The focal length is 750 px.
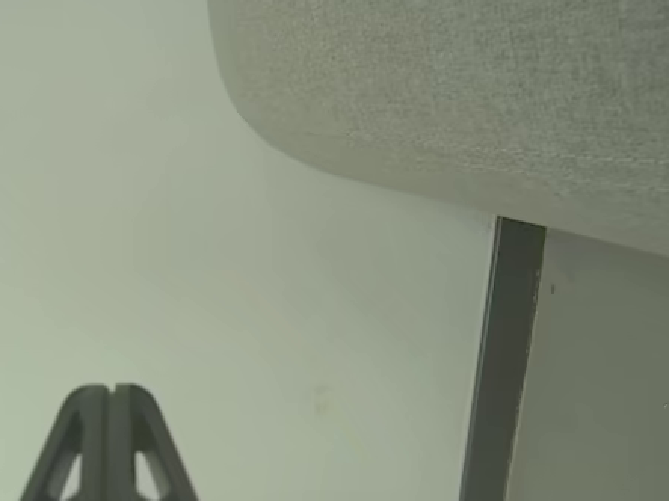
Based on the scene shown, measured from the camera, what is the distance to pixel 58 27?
1.793 ft

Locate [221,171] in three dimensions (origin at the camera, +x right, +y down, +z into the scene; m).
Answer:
(-0.091, -0.066, 0.619)

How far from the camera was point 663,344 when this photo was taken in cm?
63.3

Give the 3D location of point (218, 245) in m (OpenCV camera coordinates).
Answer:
(-0.096, -0.006, 0.633)

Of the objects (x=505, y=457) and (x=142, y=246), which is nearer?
(x=142, y=246)

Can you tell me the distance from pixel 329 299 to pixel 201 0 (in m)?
0.269

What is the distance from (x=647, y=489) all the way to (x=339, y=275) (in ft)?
0.997

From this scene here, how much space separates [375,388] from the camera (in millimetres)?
724

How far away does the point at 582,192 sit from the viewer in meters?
0.238

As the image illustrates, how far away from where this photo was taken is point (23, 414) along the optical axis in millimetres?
598

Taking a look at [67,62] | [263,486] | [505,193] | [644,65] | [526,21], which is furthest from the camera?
[263,486]

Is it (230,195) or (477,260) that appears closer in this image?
(230,195)

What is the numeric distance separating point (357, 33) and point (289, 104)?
0.104 meters

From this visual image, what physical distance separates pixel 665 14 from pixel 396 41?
107 millimetres

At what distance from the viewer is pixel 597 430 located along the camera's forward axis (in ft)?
2.273

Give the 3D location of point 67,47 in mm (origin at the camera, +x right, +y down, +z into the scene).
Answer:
(-196, -154, 552)

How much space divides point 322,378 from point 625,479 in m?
0.264

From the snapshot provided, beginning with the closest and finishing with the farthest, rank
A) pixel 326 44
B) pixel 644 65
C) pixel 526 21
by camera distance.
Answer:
pixel 644 65 → pixel 526 21 → pixel 326 44

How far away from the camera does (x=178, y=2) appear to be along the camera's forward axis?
0.577 metres

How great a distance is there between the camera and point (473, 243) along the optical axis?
0.726m

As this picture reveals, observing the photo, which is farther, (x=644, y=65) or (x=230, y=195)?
(x=230, y=195)

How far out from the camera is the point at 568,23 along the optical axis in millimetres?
205

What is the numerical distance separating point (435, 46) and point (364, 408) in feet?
1.690
